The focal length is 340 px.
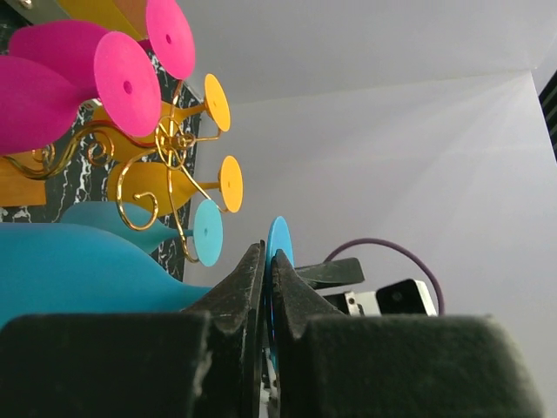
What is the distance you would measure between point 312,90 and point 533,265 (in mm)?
740

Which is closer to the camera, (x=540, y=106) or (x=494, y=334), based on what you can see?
(x=494, y=334)

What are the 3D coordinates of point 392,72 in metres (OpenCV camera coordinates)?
(0.338, -0.391, 0.956)

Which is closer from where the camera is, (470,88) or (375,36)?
(375,36)

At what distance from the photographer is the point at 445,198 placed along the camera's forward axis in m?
0.84

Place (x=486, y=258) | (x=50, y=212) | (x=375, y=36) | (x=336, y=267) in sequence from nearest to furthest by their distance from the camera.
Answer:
(x=336, y=267)
(x=50, y=212)
(x=486, y=258)
(x=375, y=36)

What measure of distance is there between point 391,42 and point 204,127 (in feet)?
2.02

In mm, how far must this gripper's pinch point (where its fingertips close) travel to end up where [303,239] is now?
782

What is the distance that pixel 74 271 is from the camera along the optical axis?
5.84 inches

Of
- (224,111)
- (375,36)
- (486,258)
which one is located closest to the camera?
(224,111)

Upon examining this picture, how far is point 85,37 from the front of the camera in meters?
0.33

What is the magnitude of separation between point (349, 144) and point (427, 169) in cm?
22.0

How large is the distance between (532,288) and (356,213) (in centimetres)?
41.6

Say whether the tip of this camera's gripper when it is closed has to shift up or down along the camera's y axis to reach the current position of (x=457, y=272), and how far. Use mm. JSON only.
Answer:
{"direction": "down", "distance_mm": 123}

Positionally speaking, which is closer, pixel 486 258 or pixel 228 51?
pixel 486 258

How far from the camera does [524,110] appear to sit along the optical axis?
2.813ft

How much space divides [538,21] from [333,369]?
1.04m

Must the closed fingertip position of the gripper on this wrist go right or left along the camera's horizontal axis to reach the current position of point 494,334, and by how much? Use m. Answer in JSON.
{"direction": "right", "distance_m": 0.024}

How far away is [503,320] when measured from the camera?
73.6cm

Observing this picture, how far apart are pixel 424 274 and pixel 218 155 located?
69.5 cm

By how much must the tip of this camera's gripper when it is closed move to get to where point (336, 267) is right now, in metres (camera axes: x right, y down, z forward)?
(0.056, 0.029, 0.138)

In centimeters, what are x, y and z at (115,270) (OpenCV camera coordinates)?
(-7.2, 2.7, 15.6)

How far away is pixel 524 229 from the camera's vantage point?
0.77 meters

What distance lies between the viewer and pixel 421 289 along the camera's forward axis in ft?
0.97

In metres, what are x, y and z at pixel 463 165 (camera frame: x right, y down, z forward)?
(0.484, -0.117, 0.856)

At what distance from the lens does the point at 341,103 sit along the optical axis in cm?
103.0

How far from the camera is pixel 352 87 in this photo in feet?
3.37
